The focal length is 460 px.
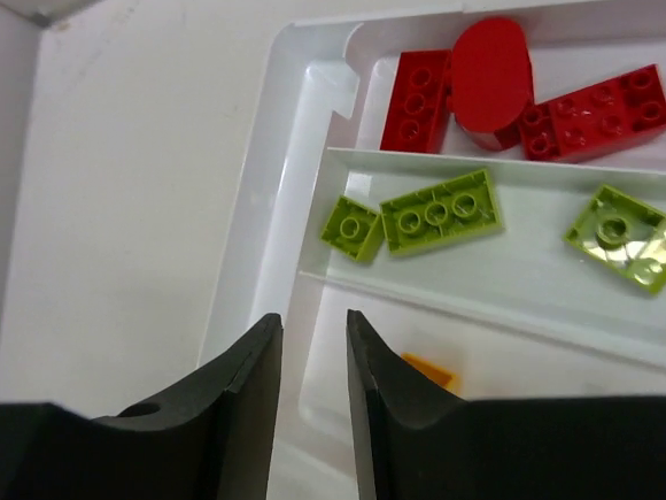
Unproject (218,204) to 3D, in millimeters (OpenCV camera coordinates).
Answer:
(-96, -38, 381)

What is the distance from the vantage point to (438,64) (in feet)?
0.872

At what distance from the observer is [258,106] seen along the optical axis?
1.021 ft

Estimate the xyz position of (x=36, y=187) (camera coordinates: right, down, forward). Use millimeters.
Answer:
(-367, -77, 555)

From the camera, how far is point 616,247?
0.683 ft

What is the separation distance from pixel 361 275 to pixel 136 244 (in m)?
0.249

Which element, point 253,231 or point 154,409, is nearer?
point 154,409

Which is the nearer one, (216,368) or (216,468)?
(216,468)

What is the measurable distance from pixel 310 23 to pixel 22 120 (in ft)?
1.787

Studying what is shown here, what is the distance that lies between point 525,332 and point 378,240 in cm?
9.8

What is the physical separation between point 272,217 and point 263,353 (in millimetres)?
244

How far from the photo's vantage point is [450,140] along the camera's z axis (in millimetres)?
275

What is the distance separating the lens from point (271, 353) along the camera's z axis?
0.394ft

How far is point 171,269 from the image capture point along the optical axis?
401 millimetres

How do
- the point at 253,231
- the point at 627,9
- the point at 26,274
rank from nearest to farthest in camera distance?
1. the point at 627,9
2. the point at 253,231
3. the point at 26,274

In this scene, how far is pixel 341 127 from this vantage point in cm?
29.4

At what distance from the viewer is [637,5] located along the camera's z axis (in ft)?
0.687

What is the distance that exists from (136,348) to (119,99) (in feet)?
0.868

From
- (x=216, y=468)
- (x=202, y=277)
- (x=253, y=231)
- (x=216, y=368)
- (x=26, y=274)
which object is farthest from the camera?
(x=26, y=274)

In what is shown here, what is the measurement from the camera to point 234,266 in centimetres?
32.0

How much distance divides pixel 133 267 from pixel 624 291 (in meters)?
0.393

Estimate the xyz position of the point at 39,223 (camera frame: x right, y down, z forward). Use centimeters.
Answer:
(-35.2, -3.2, 53.8)

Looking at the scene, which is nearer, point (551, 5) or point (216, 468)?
point (216, 468)
